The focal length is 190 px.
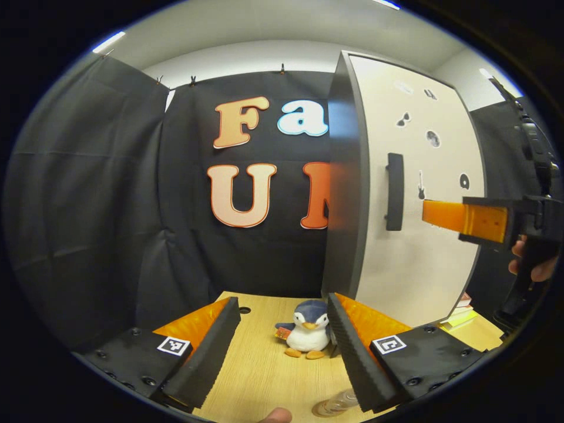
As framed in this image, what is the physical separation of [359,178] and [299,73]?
37.88 inches

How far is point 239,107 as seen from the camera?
0.82 m

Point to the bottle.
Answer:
(337, 403)

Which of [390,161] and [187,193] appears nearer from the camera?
[390,161]

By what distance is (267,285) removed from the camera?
833 millimetres

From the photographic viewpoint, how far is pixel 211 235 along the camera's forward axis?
33.58 inches

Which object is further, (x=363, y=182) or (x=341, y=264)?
(x=341, y=264)

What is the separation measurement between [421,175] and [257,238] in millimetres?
695

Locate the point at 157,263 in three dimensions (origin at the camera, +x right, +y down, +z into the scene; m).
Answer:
(-0.602, 0.284, 0.727)

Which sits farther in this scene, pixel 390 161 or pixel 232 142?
pixel 232 142

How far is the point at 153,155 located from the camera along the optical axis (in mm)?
748

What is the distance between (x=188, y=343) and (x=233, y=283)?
2.863 feet

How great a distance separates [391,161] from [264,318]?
70.6 cm

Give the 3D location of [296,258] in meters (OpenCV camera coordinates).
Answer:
(0.064, 0.235, 0.806)

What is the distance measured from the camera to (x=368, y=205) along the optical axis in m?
0.31

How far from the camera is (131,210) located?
2.114 ft

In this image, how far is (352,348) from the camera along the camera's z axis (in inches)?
2.73

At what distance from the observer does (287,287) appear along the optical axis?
0.82m
